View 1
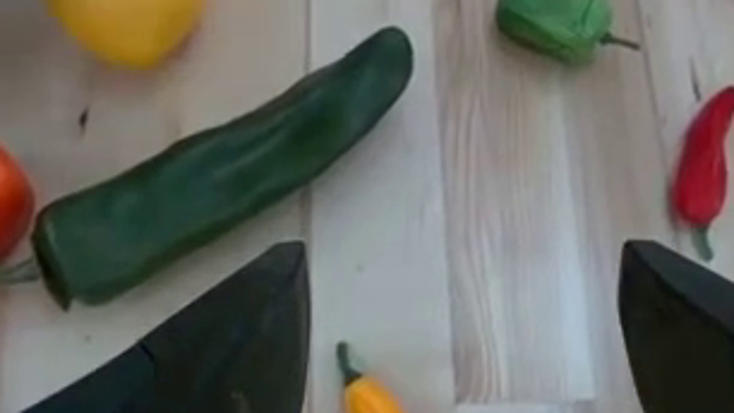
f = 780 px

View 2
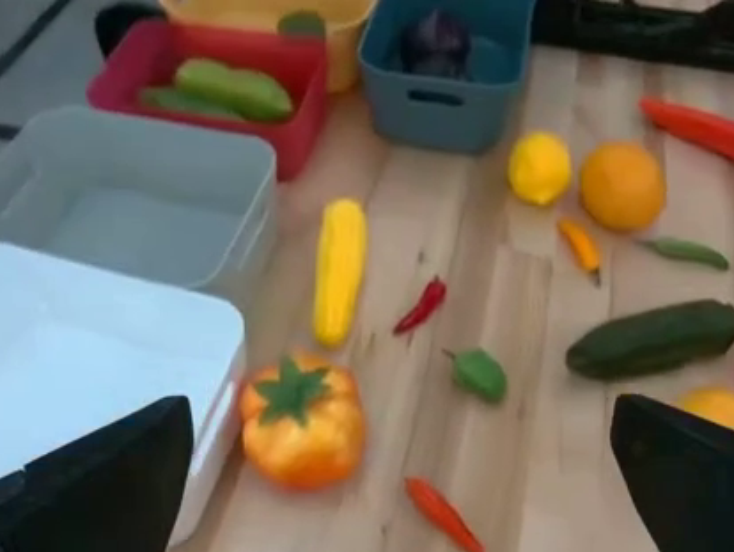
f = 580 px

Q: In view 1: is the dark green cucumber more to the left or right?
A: left
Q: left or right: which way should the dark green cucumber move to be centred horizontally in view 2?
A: left
